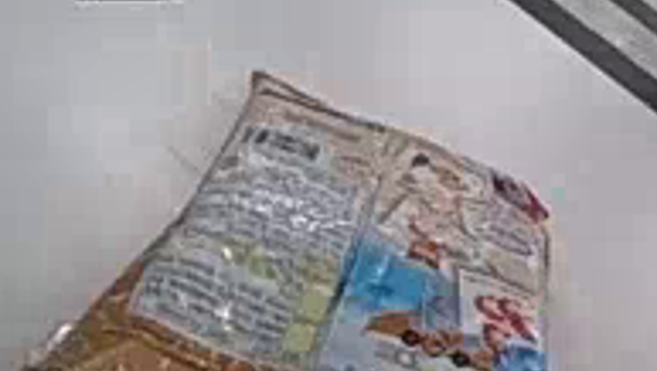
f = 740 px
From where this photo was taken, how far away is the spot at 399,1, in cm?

~60.0 centimeters

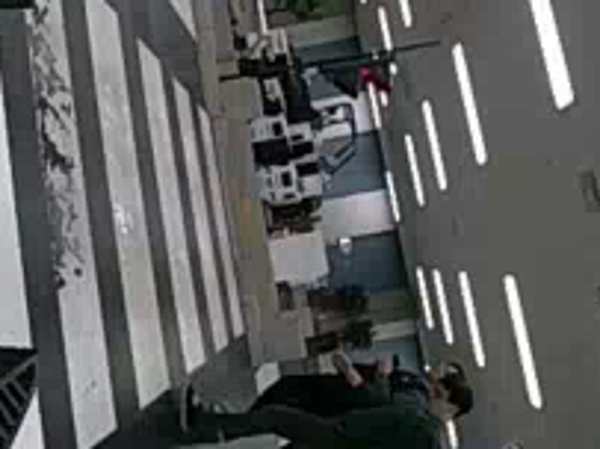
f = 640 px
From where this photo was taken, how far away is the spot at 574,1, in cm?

~375.5 centimeters

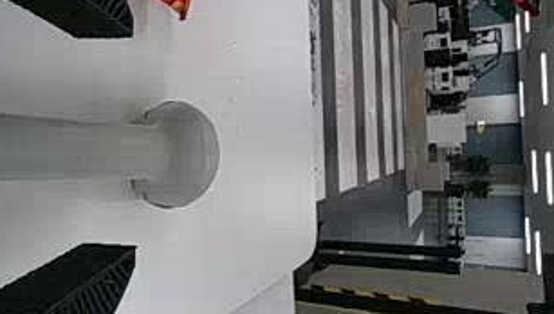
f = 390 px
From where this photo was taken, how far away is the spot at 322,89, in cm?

~286.0 centimeters

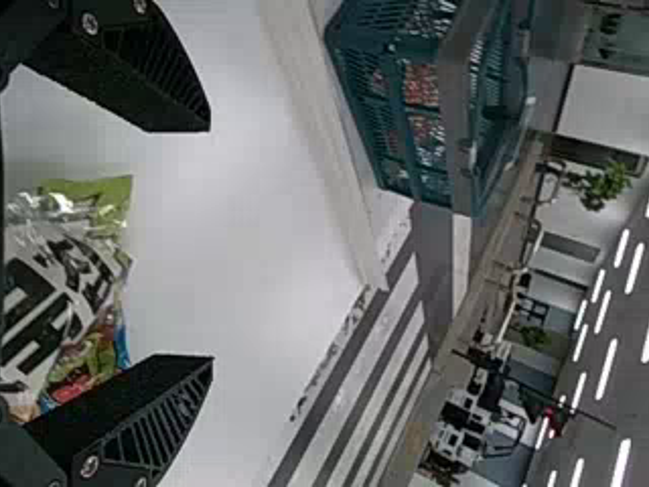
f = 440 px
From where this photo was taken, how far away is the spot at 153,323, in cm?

~39.5 centimeters

